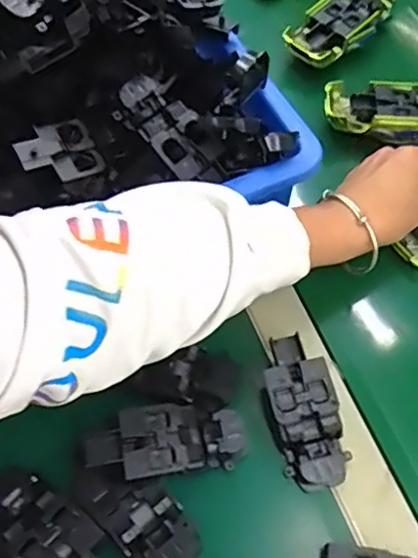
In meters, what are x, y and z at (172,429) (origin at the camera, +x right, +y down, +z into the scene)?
(-0.023, 0.095, 0.363)

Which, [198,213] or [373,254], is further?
[373,254]

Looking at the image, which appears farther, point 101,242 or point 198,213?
point 198,213

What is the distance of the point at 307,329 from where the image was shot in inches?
15.77

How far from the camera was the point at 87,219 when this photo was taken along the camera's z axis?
0.294 meters

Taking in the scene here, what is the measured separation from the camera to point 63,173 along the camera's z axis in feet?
1.382

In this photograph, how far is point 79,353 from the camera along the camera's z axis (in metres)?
0.291

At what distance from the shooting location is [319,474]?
1.182ft

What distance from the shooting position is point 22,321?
264 millimetres

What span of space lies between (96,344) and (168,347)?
0.166 ft

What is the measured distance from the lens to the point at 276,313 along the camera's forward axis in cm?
39.9

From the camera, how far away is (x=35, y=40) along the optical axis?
0.394m

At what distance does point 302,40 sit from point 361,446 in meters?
0.402

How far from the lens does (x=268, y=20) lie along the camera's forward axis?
0.640 meters

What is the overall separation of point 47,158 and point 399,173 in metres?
0.250

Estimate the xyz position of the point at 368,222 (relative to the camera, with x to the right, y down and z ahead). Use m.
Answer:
(0.113, -0.040, 0.403)

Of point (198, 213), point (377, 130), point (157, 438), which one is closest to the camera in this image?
point (198, 213)

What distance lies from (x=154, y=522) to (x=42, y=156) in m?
0.251

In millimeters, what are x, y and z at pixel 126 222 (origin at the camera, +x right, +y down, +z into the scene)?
(-42, -29, 302)

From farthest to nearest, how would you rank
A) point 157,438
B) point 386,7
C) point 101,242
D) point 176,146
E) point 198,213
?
1. point 386,7
2. point 176,146
3. point 157,438
4. point 198,213
5. point 101,242

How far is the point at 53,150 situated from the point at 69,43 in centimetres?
7.1

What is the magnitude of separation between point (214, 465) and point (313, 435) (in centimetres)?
6.8

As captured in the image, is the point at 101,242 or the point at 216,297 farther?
the point at 216,297
